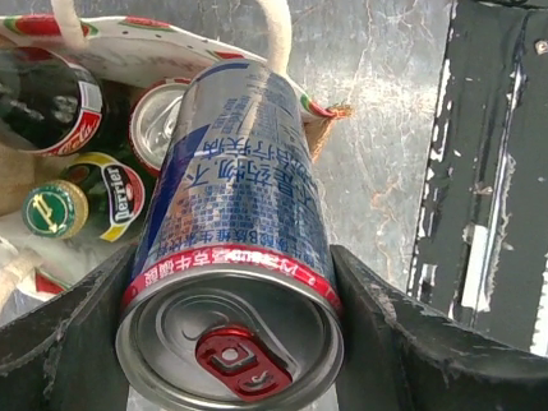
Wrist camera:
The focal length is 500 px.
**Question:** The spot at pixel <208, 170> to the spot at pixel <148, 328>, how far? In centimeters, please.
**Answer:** Close to 4.4 cm.

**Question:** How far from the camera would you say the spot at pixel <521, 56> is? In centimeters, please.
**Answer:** 41.9 cm.

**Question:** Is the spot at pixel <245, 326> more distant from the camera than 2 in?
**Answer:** yes

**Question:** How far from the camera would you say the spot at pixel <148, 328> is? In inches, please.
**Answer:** Close to 4.4 in.

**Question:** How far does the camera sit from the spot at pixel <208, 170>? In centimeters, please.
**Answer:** That's 13.2 cm.

